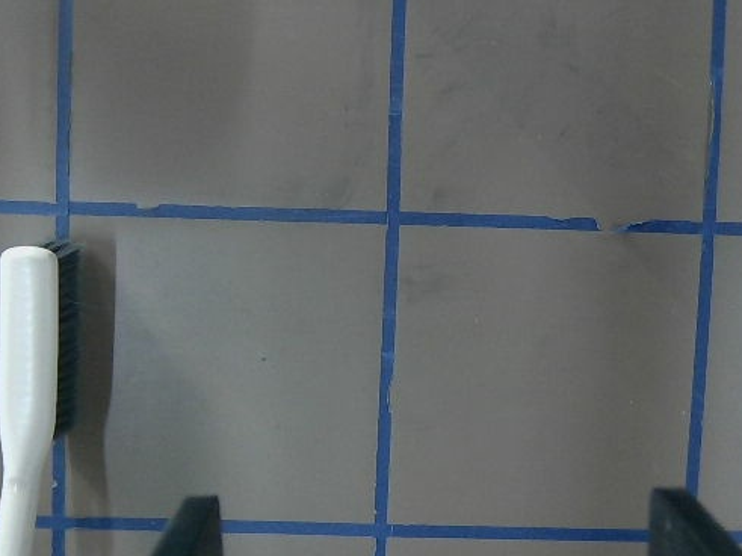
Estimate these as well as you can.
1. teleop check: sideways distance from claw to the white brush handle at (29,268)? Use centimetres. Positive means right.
-24.5
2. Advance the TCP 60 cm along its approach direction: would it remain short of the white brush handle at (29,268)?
no
